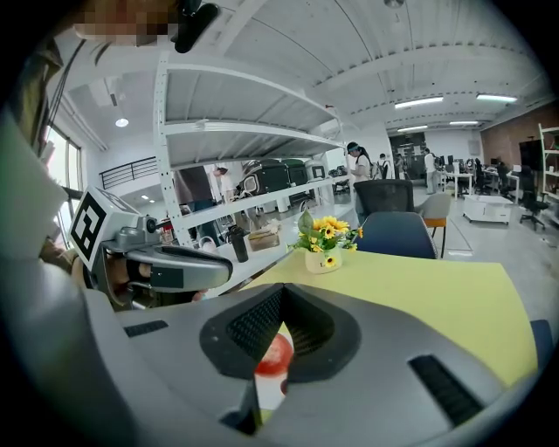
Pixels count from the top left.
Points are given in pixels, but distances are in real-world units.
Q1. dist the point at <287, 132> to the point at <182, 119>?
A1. approx. 96.8cm

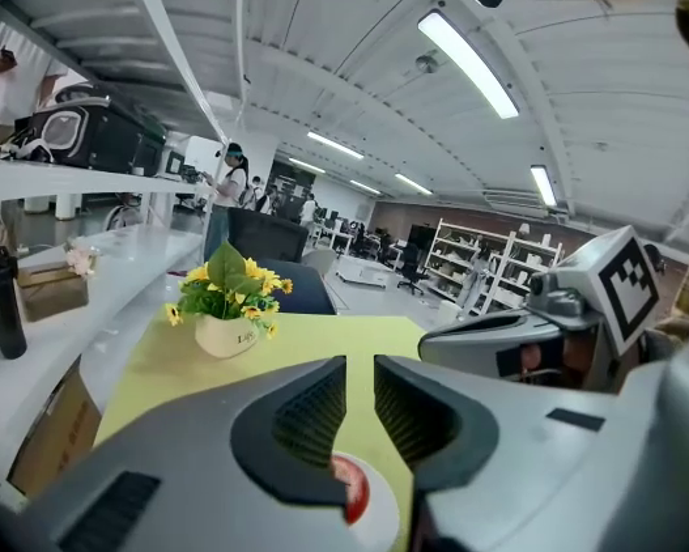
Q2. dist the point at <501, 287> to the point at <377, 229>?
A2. approx. 347.6cm

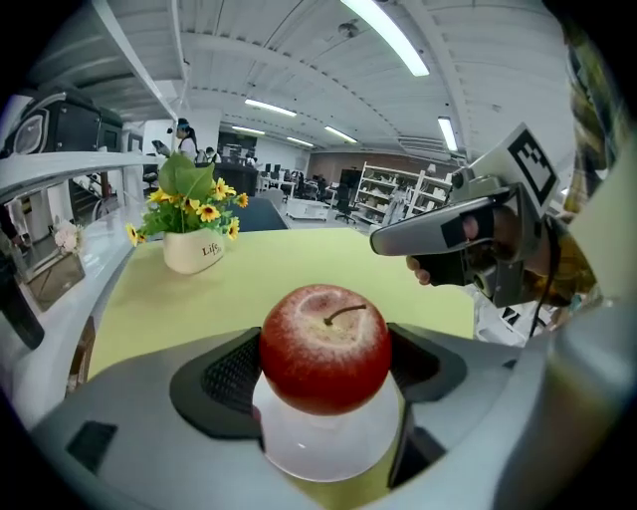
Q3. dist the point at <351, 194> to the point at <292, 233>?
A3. approx. 488.9cm

